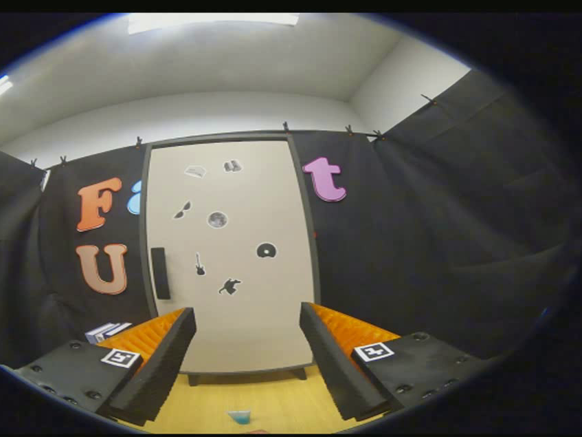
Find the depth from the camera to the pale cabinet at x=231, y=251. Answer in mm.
539 mm

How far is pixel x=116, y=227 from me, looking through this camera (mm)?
809 mm

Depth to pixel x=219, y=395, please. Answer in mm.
441 mm

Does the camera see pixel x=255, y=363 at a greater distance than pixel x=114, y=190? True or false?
False

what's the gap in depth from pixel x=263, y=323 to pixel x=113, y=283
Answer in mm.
213 mm

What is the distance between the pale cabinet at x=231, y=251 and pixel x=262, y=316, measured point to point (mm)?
215 mm

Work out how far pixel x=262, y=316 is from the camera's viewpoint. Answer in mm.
531 mm

